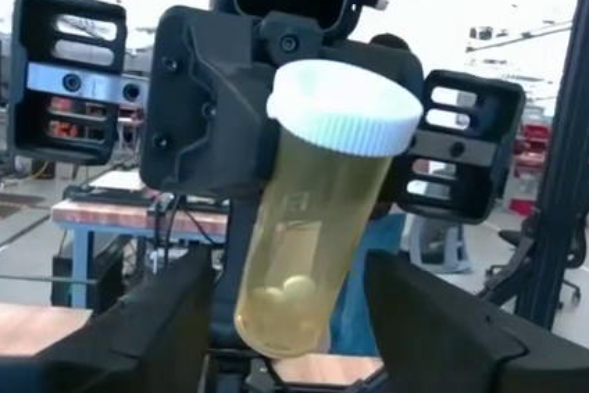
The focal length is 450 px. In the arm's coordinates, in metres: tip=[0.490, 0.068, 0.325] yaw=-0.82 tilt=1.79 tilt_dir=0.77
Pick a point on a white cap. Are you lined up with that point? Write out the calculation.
White cap: pixel (338, 104)
Where the gripper would land if lowered straight down: (297, 269)
Gap right in the picture ≈ 0.003 m
Gap up in the picture ≈ -0.018 m, ignoring height (the point only appears above the landing spot because of the viewpoint)
Picture right, in the arm's axes = (cos(yaw), sin(yaw)) = (cos(-0.82), sin(-0.82)) = (0.682, -0.731)
Picture up, in the arm's axes = (-sin(yaw), cos(yaw)) = (0.731, 0.682)
Move = gap right × picture right + gap up × picture up = 0.003 × (0.682, -0.731) + (-0.018) × (0.731, 0.682) = (-0.011, -0.014) m
Goal = tip + move = (0.490, 0.068) + (-0.011, -0.014) = (0.479, 0.054) m
Length of the move = √((-0.011)² + (-0.014)²) = 0.018 m
Lined up (within 0.02 m)? 0.018 < 0.02, so yes
